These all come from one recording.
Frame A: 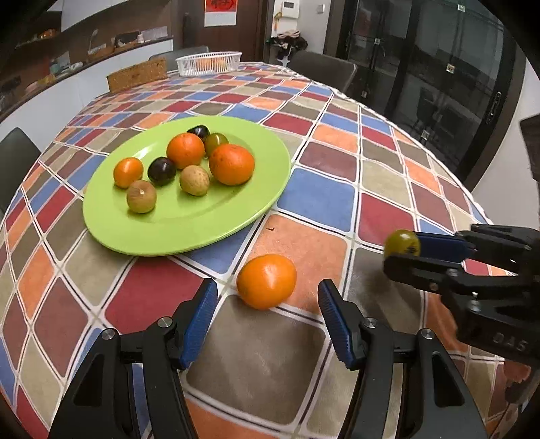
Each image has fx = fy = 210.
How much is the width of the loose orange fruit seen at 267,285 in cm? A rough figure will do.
4 centimetres.
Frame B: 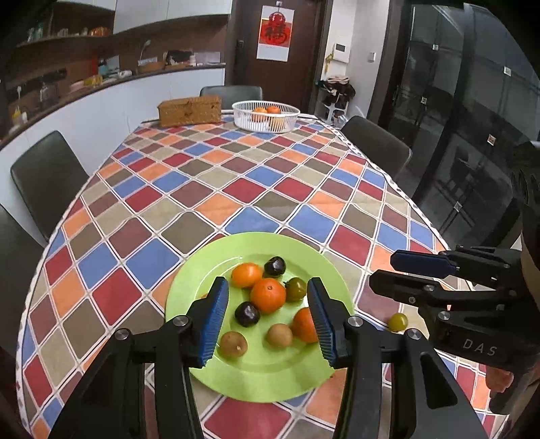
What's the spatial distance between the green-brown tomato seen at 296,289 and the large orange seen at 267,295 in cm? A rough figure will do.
4 centimetres.
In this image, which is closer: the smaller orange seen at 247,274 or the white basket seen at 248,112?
The smaller orange.
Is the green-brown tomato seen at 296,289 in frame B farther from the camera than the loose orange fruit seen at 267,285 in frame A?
Yes.
